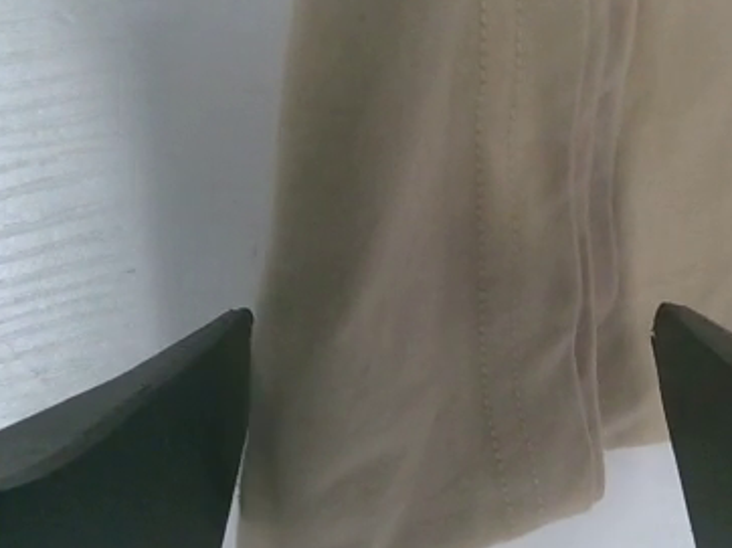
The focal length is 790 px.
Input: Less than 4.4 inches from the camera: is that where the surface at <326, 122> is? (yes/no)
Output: no
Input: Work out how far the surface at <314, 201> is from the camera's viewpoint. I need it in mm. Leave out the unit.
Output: 156
